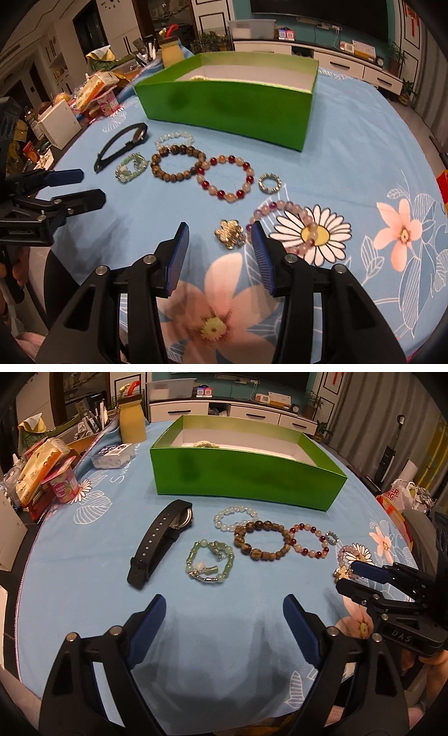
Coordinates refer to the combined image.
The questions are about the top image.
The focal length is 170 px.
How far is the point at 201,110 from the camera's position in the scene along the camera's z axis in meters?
0.214

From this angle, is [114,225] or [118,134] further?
[118,134]

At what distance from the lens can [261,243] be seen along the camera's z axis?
0.312 ft

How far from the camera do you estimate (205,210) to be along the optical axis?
0.157 meters

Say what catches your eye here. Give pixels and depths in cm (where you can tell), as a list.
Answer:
- box (224, 112): 19.8 cm
- white carton (60, 126)
- pink bead bracelet (291, 221)
- silver ring (270, 183)
- gold brooch (231, 234): 12.7 cm

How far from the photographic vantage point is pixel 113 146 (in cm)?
25.7

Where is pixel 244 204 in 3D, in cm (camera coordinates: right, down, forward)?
(2.1, 2.0, 15.5)

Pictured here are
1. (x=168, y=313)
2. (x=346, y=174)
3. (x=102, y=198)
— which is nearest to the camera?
(x=168, y=313)

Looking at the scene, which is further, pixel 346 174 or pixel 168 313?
pixel 346 174

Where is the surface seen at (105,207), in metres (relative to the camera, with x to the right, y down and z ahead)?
(-0.142, 0.031, 0.175)

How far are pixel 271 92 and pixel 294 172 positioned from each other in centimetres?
8.4

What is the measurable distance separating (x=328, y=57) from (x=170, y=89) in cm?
186.3

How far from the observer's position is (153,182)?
0.187 meters

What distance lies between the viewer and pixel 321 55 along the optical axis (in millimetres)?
1153

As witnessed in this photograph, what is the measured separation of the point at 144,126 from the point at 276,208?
217 millimetres

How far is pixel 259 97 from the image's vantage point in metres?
0.158

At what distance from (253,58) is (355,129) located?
0.241 m

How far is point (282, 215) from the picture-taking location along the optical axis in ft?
0.468
